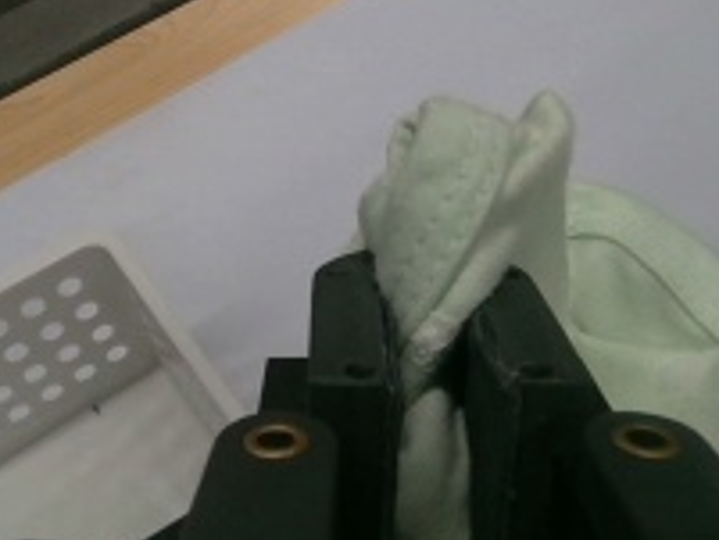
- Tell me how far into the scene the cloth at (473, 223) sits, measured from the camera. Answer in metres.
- About 0.100 m
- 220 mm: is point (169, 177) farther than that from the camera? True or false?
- True
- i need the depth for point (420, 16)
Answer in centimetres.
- About 45.4 cm
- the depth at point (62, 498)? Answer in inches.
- About 12.0 in
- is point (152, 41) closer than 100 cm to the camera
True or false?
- True
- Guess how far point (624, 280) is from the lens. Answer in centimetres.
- About 13.1 cm
